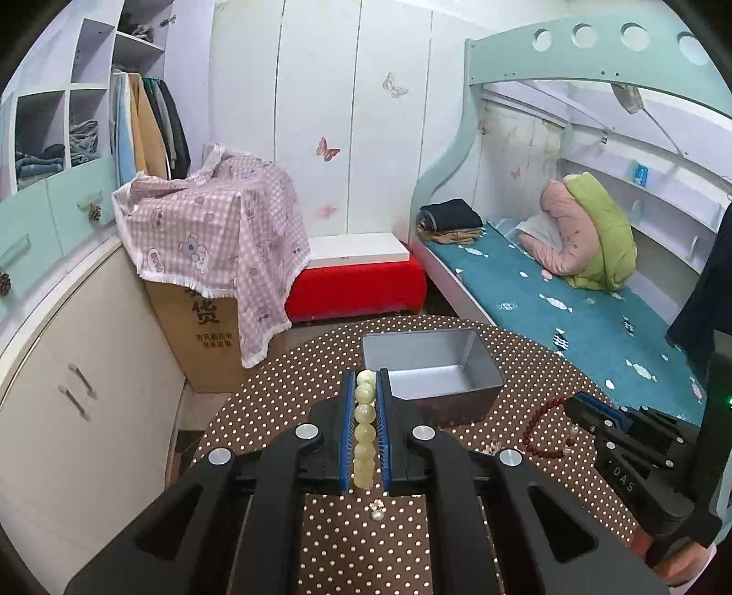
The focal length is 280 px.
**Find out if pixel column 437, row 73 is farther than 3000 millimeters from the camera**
no

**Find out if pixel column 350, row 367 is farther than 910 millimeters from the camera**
no

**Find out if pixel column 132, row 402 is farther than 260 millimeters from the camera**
yes

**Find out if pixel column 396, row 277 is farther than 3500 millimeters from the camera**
no

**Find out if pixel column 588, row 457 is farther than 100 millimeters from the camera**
yes

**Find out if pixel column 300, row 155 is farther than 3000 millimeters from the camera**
no

